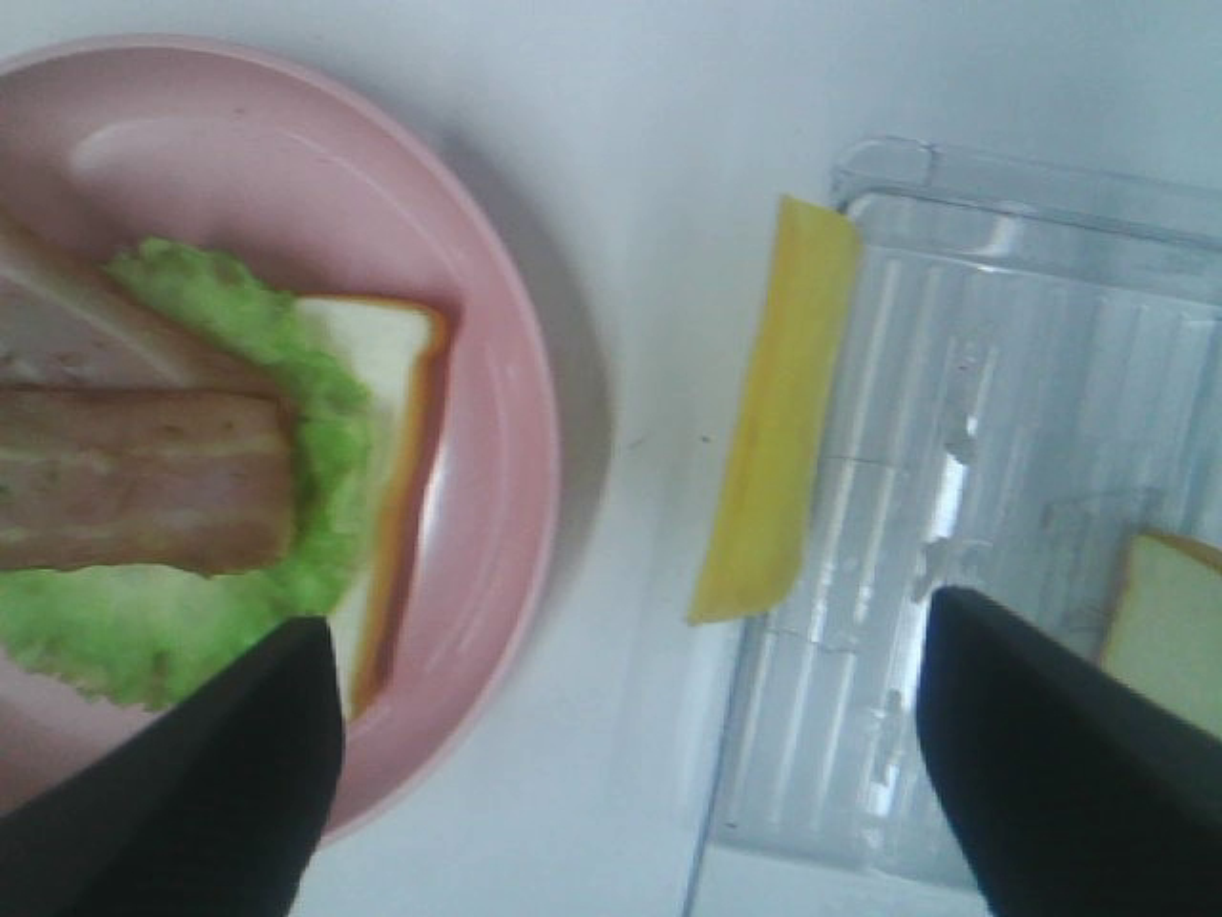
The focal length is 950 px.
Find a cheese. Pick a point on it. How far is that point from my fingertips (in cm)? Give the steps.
Where the fingertips would meet: pixel (612, 671), depth ≈ 12.0 cm
Cheese: pixel (781, 434), depth ≈ 19.2 cm
Forward = object depth - fingertip depth = 19.2 - 12.0 = 7.2 cm
Right of the fingertips ≈ 3.4 cm
Down from the fingertips ≈ -2.9 cm
Total distance = √(forward² + right² + down²) = √(7.2² + 3.4² + (-2.9)²) = 8.5 cm
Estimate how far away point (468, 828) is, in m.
0.27
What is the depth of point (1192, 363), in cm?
25.8
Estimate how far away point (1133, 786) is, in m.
0.08
